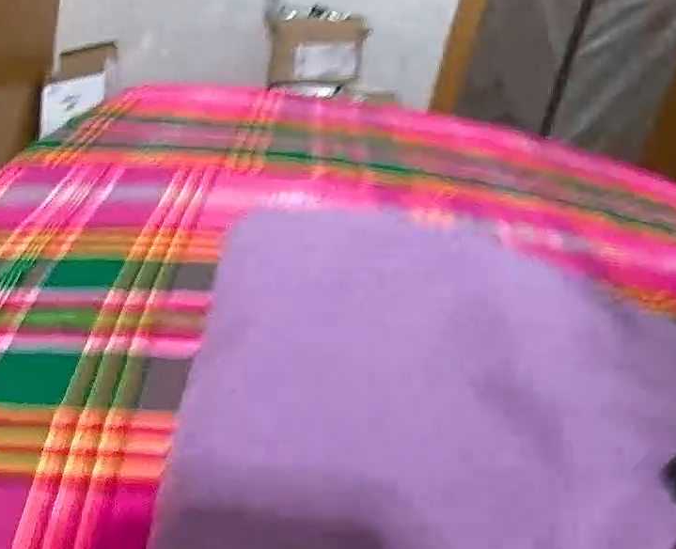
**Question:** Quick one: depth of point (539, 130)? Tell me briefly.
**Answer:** Point (539, 130) sits about 69.8 inches away.

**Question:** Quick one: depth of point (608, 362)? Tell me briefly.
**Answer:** Point (608, 362) sits about 7.8 inches away.

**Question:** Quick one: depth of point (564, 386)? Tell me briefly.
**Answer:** Point (564, 386) sits about 7.2 inches away.

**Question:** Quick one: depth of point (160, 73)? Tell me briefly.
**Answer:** Point (160, 73) sits about 52.4 inches away.

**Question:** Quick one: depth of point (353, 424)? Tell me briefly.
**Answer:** Point (353, 424) sits about 6.3 inches away.

